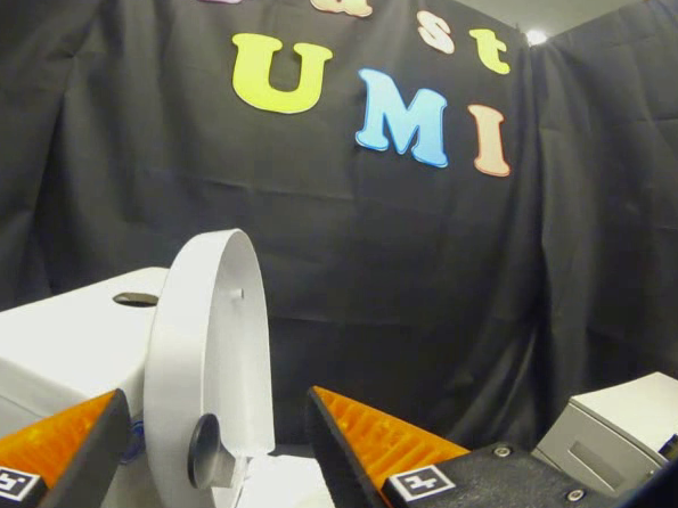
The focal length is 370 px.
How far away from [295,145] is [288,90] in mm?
211

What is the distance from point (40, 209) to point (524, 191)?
1.54 m

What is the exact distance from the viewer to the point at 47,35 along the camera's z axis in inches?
23.96

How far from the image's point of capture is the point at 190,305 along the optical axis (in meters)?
0.20

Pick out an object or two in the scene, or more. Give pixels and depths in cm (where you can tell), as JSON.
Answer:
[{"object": "toilet lid", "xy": [207, 350]}, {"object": "dark round button", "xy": [136, 300], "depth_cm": 29.1}, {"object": "dark round bumper", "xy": [203, 450]}]

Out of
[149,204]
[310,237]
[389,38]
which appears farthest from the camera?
[389,38]

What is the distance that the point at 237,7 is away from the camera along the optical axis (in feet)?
3.22

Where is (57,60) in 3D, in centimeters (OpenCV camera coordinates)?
(-72.4, -62.5, 67.2)

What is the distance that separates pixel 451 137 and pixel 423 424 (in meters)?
1.14

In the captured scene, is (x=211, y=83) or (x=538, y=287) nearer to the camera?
(x=211, y=83)

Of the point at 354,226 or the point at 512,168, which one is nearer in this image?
the point at 354,226

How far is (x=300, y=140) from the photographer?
3.349ft

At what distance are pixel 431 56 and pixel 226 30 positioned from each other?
74.3cm

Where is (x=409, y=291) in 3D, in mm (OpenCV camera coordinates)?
(219, 127, 1123)

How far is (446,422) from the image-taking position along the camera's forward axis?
1253mm

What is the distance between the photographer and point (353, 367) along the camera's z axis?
1099 millimetres

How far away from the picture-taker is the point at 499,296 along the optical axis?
122.7 centimetres

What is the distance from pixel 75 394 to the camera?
138mm
